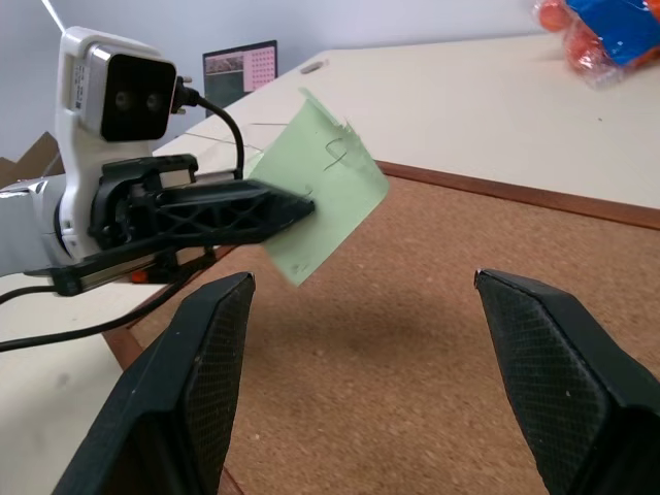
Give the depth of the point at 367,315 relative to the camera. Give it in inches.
10.0 in.
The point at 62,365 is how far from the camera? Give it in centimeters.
33.9 cm.
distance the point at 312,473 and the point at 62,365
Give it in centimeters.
26.5 cm.
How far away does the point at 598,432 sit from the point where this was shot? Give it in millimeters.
59 mm.
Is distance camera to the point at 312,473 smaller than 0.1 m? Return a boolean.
False
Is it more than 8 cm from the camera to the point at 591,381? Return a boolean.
False
